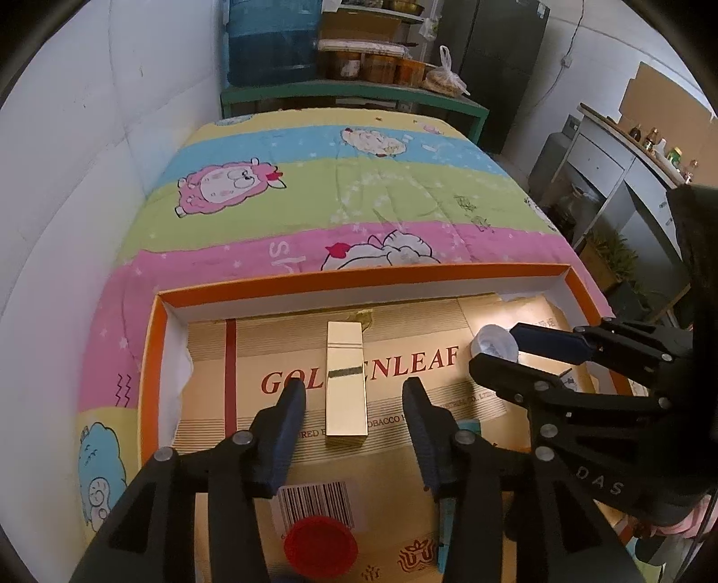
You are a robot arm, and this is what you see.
Q: Can you tell me whether the flattened tan cardboard sheet seen at (404,359) or the gold box seen at (346,381) is closer to the camera?
A: gold box
Q: Can you tell me whether the point at (376,323) or the point at (360,511) is closer to the camera?
A: point at (360,511)
Q: Can you tell me whether the point at (559,248) or the point at (420,274) is closer to the camera?
A: point at (420,274)
Q: Can you tell me whether the point at (461,280) or the point at (339,91) is closer to the camera?
A: point at (461,280)
Q: please estimate depth for the point at (234,107)
Use centimetres. Just the number.
A: 55.8
